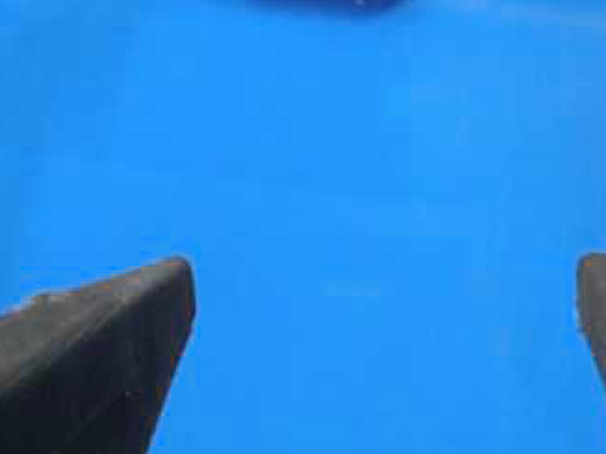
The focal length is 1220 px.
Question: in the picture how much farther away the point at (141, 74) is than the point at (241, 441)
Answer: 17.7 cm.

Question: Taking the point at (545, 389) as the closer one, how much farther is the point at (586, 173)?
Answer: 11.7 cm.

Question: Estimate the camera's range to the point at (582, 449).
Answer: 47.8 cm.

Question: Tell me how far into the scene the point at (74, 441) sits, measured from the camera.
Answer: 13.1 cm.

